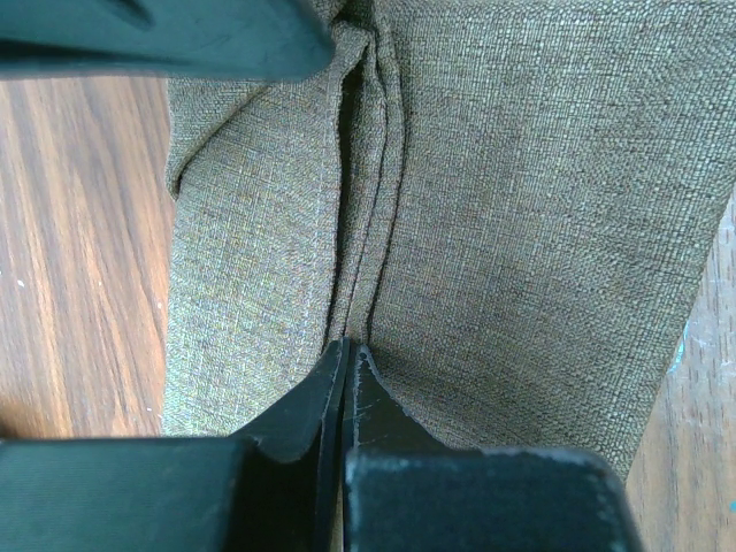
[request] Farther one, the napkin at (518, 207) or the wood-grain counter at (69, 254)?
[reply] wood-grain counter
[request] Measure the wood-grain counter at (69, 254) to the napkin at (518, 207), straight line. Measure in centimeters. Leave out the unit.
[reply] 20
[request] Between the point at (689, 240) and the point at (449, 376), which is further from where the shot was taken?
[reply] point at (449, 376)
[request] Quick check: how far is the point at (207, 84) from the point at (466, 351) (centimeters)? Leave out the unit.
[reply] 12
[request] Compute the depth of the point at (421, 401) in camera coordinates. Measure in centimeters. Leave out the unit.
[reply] 14
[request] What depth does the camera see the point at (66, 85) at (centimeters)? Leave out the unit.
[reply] 19
